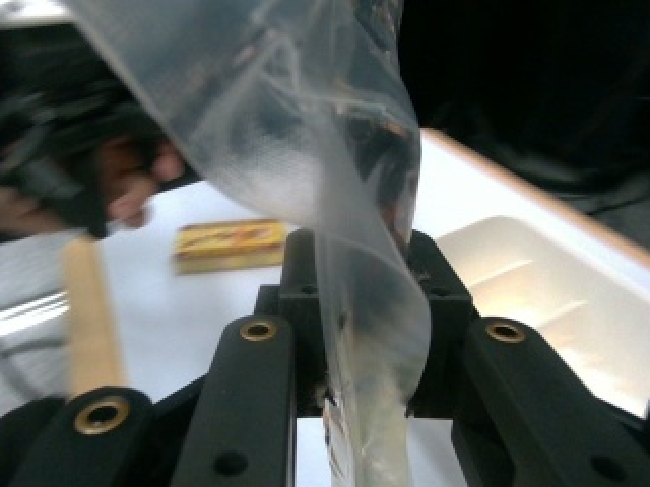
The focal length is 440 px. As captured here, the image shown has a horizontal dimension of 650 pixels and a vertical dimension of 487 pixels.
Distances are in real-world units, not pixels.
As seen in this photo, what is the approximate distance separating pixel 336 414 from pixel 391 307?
0.078 ft

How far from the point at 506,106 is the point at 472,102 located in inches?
4.99

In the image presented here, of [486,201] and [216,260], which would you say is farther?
[486,201]

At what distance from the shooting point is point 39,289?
1.415 meters

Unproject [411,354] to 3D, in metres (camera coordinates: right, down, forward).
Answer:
(0.015, 0.020, 0.079)

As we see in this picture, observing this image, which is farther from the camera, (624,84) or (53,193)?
(624,84)

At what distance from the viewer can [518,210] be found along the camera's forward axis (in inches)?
21.27

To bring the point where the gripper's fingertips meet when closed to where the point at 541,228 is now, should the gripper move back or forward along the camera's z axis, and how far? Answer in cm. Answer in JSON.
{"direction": "forward", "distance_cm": 25.9}

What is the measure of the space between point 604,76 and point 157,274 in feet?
4.761

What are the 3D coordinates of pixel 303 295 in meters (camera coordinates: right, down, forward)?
(-0.004, 0.009, 0.080)

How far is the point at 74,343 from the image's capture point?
0.440 metres

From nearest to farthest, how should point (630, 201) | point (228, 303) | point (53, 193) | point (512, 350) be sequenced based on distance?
point (512, 350) < point (53, 193) < point (228, 303) < point (630, 201)

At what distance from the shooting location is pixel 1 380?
3.795 feet

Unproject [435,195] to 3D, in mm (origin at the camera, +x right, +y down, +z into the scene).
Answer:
(142, -62, 572)

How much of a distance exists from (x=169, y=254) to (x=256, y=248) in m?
0.113

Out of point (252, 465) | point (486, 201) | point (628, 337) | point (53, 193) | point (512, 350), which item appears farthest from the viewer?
point (486, 201)

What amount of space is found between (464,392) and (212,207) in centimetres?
53.5

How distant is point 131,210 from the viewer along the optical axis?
0.284 meters

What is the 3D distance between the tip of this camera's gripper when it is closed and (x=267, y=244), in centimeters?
37.1

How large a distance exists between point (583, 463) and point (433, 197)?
54.0cm

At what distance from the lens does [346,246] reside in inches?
2.96

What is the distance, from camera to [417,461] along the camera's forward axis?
1.040 ft

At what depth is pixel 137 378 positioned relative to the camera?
38.3 cm

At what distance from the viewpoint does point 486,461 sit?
0.228 ft

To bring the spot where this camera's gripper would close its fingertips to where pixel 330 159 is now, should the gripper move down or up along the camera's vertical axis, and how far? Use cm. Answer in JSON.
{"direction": "up", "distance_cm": 2.0}

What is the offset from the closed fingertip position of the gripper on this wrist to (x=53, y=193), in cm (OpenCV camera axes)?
(-14.5, -3.2, 10.9)

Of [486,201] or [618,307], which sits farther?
[486,201]
